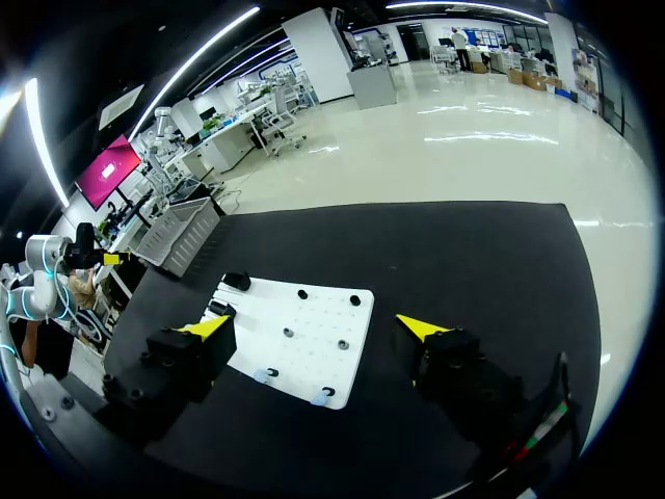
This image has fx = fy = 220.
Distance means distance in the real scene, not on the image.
The distance of the spot at pixel <247, 152> from the spot at pixel <360, 122> is about 2.29 m.
Looking through the camera, the spot at pixel <409, 384> is about 0.19 m away.
Depth-wise, of the spot at pixel <400, 92> and the spot at pixel <342, 273>, the nearer is the spot at pixel <342, 273>.
The spot at pixel <247, 152> is at a depth of 3.96 m.
From the viewpoint of this photo, the spot at pixel <174, 186> is 2.55 m away.
Looking through the camera, the spot at pixel <324, 98> is about 4.45 m away.
Looking through the camera, the spot at pixel <360, 122> is about 2.92 m away.
